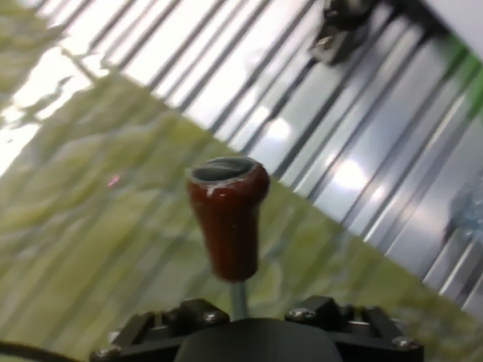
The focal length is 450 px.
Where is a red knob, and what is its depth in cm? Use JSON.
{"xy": [227, 185], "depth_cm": 22.6}
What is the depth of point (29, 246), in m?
0.434
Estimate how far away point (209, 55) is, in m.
0.477
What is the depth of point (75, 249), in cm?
43.3
